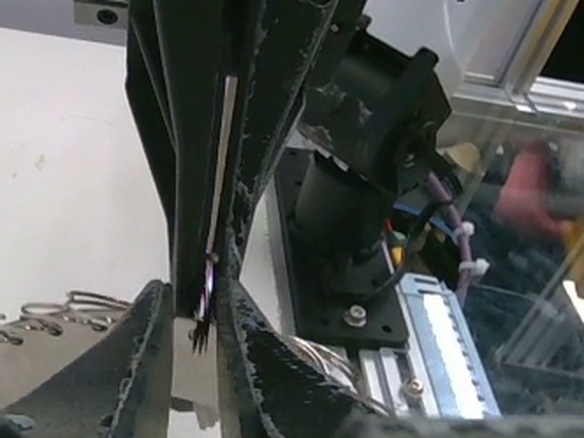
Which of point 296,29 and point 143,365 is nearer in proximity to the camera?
point 143,365

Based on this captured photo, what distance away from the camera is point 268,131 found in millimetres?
150

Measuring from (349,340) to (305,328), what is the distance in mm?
28

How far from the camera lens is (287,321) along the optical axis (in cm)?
43.6

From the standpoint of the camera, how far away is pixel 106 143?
521 millimetres

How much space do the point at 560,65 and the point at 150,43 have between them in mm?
2004

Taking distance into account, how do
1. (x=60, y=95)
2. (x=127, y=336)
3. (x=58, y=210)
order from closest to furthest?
(x=127, y=336)
(x=58, y=210)
(x=60, y=95)

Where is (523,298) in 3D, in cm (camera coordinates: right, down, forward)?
(16.0, 5.5, 50.9)

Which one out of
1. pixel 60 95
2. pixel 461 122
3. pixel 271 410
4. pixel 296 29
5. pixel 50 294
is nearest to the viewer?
pixel 271 410

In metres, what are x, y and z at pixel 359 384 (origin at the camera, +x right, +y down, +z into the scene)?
(0.038, 0.096, 0.411)

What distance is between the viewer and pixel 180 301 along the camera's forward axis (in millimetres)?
156

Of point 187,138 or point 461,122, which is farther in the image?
point 461,122

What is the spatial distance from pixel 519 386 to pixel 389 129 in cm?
18.0

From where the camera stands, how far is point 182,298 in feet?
0.512

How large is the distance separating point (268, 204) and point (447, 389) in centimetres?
18.2

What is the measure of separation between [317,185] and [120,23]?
27.4cm

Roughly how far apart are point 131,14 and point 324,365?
286 mm

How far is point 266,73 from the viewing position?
0.147 m

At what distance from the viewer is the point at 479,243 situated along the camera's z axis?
21.50 inches

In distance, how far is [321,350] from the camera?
1.383 feet

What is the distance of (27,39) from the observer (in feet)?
2.013

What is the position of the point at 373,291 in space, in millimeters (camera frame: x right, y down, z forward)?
(51, 46, 452)

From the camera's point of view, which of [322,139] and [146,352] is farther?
[322,139]
